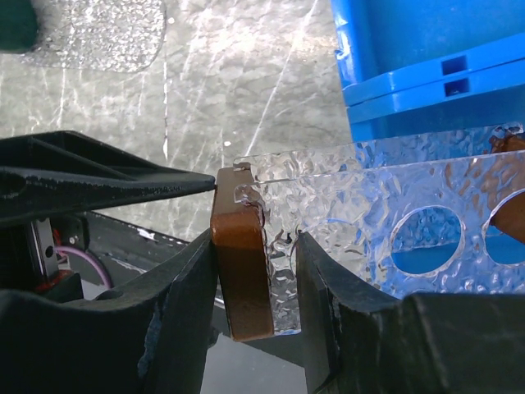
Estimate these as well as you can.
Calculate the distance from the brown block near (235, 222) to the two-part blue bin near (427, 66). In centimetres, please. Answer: 12.6 centimetres
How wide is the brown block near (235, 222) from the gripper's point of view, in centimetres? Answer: 1.8 centimetres
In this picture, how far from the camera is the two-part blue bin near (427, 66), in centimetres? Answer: 16.1 centimetres
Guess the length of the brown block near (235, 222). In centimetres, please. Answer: 8.6 centimetres
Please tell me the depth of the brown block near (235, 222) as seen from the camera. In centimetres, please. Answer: 12.3 centimetres
